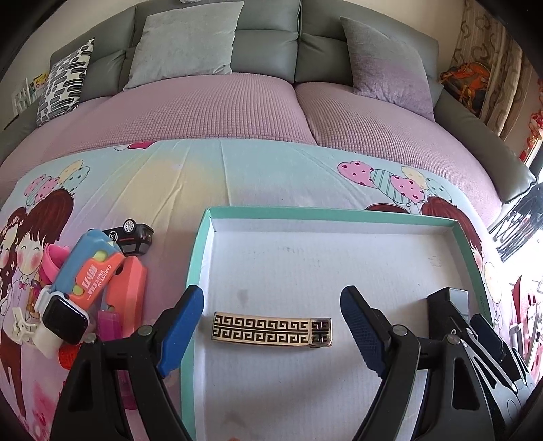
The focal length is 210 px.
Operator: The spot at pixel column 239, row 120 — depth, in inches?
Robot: 13.5 inches
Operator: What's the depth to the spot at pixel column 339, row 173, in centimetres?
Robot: 25.4 centimetres
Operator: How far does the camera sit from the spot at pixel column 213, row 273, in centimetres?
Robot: 16.2 centimetres
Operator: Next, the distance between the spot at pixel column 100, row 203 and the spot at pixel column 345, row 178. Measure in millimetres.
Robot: 312 millimetres
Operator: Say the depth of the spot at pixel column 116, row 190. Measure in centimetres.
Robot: 20.4 centimetres
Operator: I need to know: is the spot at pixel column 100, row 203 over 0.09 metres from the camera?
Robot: Yes
